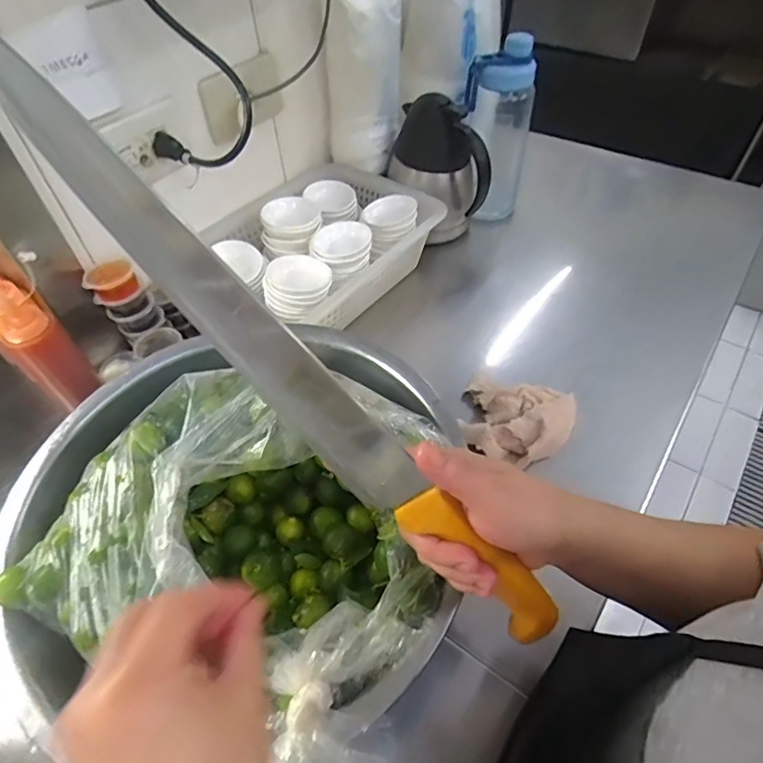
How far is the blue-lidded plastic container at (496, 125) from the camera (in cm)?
78.3
